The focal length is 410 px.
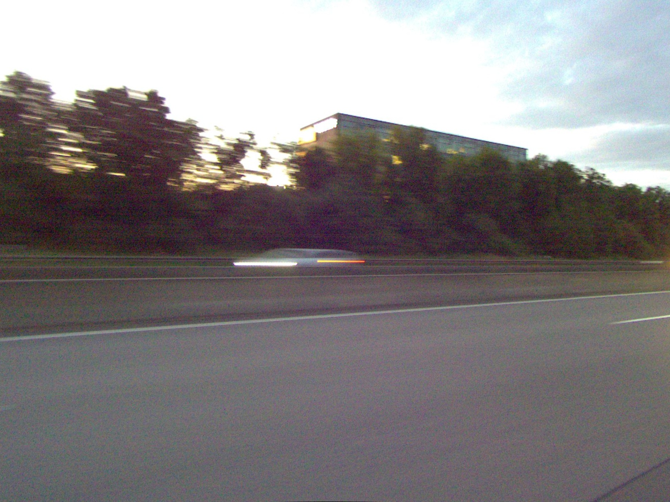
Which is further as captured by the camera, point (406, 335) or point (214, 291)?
point (214, 291)

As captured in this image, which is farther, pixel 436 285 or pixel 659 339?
pixel 436 285

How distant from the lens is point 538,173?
59.9 m

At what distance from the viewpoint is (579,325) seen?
881 cm

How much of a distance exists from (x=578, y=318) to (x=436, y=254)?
38545 millimetres

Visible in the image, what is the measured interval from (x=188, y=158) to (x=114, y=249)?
845cm

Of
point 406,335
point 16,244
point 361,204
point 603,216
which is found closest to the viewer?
point 406,335

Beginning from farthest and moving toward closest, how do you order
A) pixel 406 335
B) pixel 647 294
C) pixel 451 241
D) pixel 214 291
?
pixel 451 241, pixel 647 294, pixel 214 291, pixel 406 335

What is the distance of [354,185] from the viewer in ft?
142

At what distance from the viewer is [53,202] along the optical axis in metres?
33.1

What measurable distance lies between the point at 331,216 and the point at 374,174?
11.1 meters

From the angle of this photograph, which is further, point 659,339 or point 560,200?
point 560,200

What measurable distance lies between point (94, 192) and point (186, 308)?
28.0m

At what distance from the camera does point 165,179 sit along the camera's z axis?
106ft

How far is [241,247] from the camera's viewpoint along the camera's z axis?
3497cm

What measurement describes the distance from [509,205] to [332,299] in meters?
51.2

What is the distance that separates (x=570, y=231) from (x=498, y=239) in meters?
13.9

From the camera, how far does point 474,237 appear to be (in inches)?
2044

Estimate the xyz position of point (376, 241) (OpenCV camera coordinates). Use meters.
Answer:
(4.30, -0.94, 42.51)

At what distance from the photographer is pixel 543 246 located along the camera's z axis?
58.0m

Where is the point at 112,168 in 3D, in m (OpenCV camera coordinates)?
(-17.40, -6.19, 32.24)

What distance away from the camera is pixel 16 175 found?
95.4 ft

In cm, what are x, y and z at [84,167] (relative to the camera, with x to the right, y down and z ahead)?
(-2101, -673, 3455)
